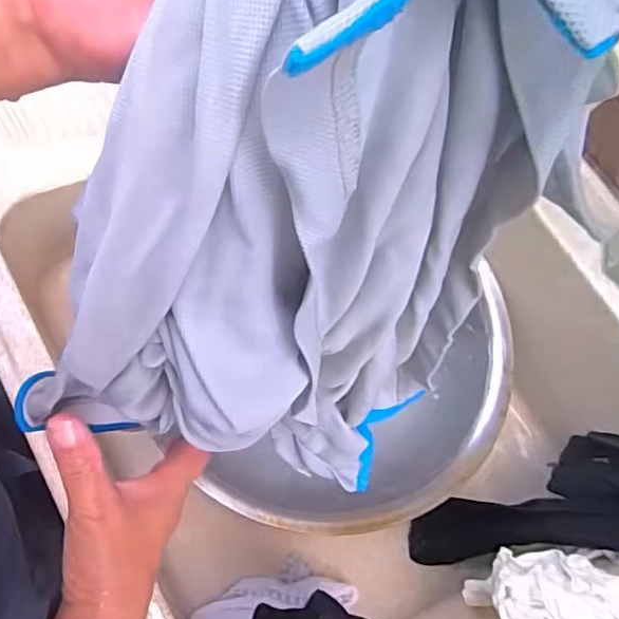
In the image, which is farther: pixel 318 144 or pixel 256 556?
pixel 256 556

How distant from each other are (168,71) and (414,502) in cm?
52.7

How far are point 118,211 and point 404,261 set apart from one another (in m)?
0.09

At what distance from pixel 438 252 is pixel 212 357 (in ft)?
0.27

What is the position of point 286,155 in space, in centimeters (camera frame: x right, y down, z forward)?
(-0.8, -3.7, 14.9)

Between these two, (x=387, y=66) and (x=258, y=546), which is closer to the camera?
(x=387, y=66)

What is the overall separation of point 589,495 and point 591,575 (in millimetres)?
95

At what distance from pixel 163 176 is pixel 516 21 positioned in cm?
9.1

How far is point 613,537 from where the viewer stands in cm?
54.8

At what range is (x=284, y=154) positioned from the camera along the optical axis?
14.8 cm

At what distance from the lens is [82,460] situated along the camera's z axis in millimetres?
280

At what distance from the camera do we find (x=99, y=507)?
0.937 feet

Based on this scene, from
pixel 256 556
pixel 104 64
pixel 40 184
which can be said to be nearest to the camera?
pixel 104 64

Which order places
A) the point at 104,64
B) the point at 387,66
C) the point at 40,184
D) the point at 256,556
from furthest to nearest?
the point at 256,556 > the point at 40,184 > the point at 104,64 > the point at 387,66

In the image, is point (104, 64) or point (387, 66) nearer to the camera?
point (387, 66)

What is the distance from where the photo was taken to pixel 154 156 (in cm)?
16.4

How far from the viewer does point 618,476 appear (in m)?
0.58

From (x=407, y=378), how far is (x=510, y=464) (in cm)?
41.3

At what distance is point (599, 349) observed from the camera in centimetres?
65.6

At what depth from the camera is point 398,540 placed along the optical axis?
0.69 m

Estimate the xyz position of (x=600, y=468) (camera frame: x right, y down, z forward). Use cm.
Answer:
(24.9, 14.6, 61.1)

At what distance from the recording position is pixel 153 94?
0.523ft

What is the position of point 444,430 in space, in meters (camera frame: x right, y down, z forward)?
(0.124, 0.124, 0.650)
